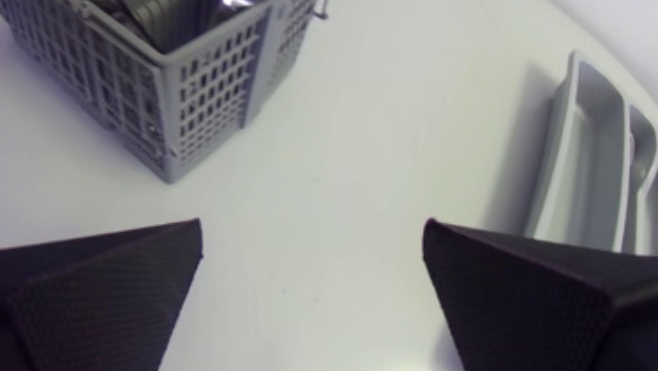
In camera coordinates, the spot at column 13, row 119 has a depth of 220 millimeters.
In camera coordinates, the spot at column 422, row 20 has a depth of 398 millimeters.
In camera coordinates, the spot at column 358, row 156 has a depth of 292 millimeters.
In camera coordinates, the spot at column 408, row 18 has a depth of 393 millimeters.
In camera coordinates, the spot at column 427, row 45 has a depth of 379 millimeters.
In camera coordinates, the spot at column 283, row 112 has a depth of 290 millimeters.
